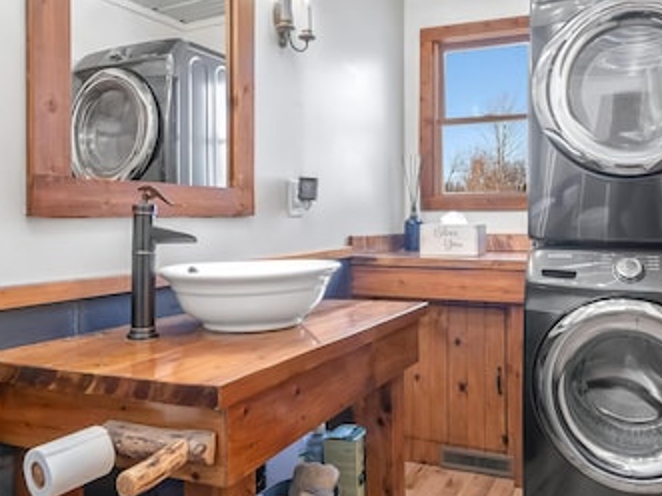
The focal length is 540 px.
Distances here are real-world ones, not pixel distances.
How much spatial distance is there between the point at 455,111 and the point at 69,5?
2.04 m

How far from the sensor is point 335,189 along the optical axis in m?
2.43

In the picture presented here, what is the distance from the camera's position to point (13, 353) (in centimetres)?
124

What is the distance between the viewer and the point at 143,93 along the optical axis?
5.36 feet

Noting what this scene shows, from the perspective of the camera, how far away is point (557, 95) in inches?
68.9

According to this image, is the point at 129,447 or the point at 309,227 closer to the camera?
the point at 129,447

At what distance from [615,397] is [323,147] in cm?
151

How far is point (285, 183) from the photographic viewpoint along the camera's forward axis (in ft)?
6.96

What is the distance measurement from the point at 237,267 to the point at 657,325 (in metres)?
1.27

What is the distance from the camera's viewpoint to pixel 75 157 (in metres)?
1.43

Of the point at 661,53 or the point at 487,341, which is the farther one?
the point at 487,341

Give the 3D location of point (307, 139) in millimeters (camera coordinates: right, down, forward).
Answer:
(-77, -448, 2240)

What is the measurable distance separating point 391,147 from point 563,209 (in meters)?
1.31

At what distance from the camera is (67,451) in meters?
0.87

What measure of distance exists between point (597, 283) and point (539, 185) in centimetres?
41

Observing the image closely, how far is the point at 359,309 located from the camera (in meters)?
1.59

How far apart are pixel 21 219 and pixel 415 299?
1512 mm

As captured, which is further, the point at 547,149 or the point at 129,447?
the point at 547,149

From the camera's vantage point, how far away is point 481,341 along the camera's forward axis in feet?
7.49

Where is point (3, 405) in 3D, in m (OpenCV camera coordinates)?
(-0.65, 0.32, 1.27)

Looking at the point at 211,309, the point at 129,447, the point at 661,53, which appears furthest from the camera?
the point at 661,53

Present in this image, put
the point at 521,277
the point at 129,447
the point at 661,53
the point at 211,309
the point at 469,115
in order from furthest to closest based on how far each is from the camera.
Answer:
the point at 469,115
the point at 521,277
the point at 661,53
the point at 211,309
the point at 129,447

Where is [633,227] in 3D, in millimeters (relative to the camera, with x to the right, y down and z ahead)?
(1007, -69, 1628)
